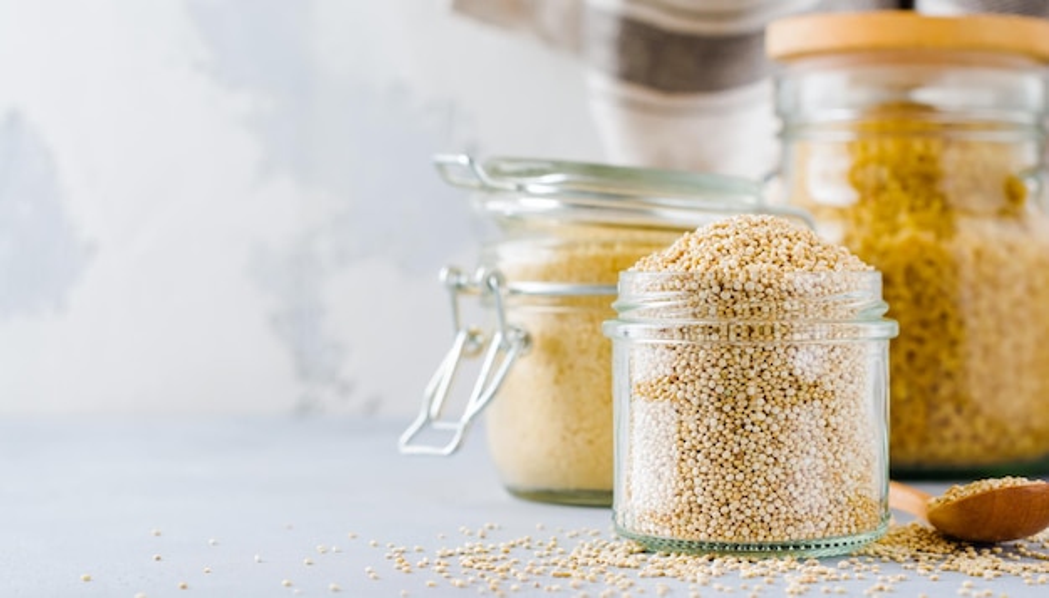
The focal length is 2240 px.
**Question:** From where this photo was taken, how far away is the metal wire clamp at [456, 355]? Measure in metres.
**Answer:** 0.65 metres.

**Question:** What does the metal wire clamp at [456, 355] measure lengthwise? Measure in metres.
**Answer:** Roughly 0.06 metres at its longest.

